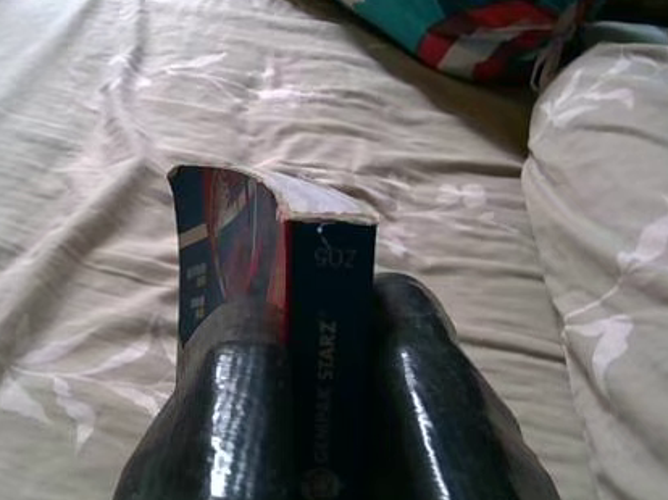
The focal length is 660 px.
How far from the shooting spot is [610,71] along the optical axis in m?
0.56

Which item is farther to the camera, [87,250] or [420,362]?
[87,250]

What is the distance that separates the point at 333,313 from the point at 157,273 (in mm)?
383

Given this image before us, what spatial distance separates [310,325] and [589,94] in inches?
21.12

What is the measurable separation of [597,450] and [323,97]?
42.5 centimetres

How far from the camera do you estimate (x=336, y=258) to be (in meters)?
0.07

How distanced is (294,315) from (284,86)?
2.011 feet

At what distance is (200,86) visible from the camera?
63.5cm

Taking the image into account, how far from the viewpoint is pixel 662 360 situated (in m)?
0.35

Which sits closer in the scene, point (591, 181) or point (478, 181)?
point (591, 181)

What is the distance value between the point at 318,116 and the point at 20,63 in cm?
30.1

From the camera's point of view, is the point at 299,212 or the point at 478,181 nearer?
the point at 299,212

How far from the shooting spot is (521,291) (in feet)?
1.57

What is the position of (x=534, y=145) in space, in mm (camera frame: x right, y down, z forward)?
(170, -88, 574)

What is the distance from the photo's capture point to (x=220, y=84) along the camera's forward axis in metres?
0.64

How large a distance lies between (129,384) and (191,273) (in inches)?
7.80

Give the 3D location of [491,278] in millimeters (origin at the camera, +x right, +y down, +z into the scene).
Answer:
(115, 22, 488)

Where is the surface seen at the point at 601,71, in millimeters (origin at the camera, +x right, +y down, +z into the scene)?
(221, -148, 564)

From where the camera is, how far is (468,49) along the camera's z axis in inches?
25.87

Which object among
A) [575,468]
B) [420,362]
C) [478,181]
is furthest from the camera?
[478,181]

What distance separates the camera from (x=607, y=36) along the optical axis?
0.72m

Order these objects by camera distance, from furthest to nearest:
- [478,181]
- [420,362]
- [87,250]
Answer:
[478,181] → [87,250] → [420,362]

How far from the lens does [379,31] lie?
0.76 m
